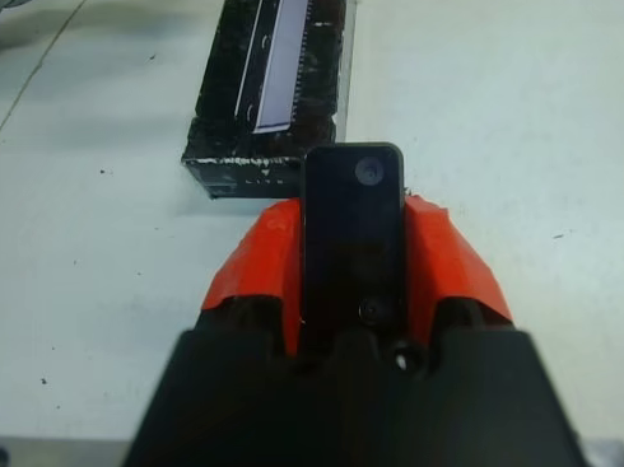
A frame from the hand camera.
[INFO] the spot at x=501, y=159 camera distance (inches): 5.9
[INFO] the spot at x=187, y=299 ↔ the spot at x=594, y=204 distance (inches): 6.2
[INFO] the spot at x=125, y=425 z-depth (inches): 5.1
